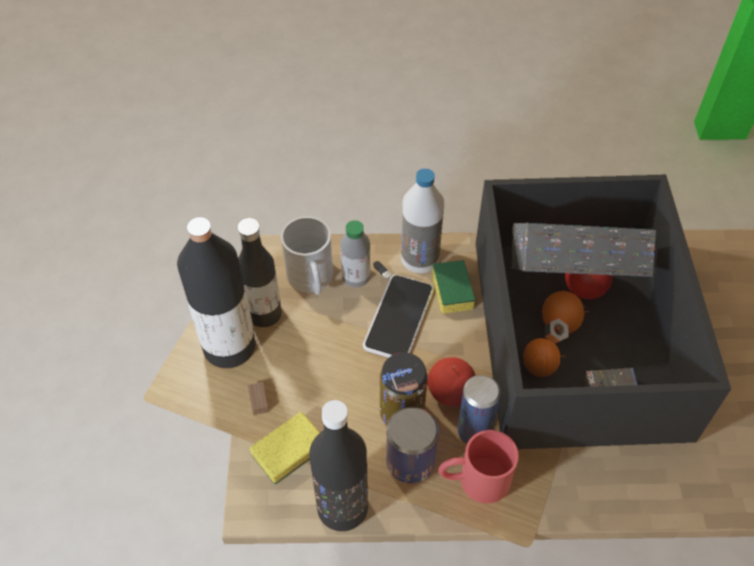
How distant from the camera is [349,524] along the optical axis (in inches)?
50.91

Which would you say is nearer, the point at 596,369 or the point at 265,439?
the point at 265,439

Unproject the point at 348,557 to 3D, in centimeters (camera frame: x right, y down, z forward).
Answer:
(-6.4, 61.1, 201.1)

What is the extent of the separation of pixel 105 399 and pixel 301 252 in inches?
36.07

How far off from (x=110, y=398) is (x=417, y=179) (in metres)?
1.183

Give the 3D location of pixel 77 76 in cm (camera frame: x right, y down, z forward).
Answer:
(-96.8, -66.6, 292.4)

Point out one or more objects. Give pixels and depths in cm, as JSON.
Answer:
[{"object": "can", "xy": [478, 407], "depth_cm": 128.1}, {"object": "bottle", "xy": [258, 276], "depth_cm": 140.0}]

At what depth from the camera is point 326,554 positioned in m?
2.016

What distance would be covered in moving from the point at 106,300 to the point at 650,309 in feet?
4.858

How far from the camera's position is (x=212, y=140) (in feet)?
9.051

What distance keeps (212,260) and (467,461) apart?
457 millimetres

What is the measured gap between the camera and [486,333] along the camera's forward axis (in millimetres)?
1508

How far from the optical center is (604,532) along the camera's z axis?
1.311 m

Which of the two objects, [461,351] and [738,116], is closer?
[461,351]

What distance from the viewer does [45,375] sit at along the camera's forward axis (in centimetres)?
228.1

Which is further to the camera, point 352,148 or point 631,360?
point 352,148

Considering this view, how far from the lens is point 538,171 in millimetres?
2683

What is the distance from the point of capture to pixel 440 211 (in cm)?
146.6
